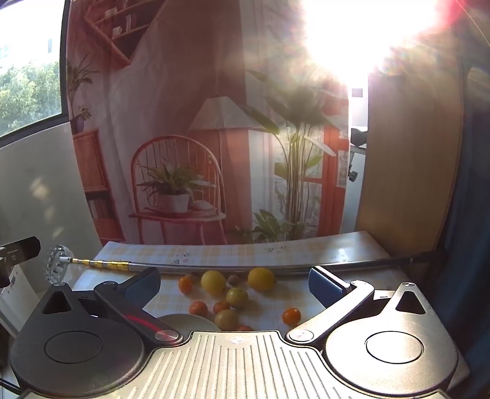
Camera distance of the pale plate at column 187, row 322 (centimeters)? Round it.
43 cm

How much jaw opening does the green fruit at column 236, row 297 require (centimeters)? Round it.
5 cm

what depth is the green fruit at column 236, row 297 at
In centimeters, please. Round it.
47 cm

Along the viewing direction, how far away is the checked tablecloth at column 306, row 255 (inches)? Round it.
25 in

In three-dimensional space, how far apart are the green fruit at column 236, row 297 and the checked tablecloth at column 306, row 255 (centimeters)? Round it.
27 cm

